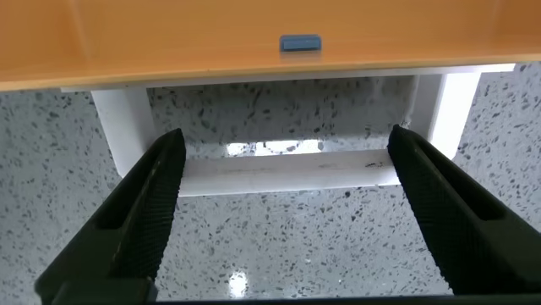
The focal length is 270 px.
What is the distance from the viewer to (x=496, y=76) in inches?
5.57

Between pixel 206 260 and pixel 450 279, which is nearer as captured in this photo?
pixel 450 279

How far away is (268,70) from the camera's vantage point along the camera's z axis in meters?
0.073

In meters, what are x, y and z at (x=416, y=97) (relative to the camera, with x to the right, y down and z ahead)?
(0.068, -0.024, 0.121)

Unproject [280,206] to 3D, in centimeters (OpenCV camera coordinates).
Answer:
(0.9, 3.4, 17.0)

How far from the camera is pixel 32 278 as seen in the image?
7.34 inches

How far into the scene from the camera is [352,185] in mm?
122

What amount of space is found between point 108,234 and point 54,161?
0.114 metres

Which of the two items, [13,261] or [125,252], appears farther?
[13,261]

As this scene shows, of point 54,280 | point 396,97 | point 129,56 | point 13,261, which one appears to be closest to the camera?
point 54,280

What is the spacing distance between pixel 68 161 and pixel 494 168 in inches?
9.85

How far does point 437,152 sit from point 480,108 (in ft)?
0.267

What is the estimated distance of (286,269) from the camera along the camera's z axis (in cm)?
19.2

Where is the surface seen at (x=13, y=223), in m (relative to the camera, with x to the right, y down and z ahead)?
(-0.156, 0.044, 0.168)

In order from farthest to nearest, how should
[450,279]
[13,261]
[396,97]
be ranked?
[13,261], [396,97], [450,279]

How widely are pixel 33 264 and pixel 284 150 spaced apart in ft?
0.610

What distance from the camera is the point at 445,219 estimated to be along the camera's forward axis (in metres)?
0.082

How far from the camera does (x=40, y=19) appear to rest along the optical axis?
0.339 feet

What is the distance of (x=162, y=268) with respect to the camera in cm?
18.7

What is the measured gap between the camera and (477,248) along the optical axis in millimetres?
70

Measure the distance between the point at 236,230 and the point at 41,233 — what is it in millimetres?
124

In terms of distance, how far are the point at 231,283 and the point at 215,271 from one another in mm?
16

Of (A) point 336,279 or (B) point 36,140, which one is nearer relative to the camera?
(B) point 36,140
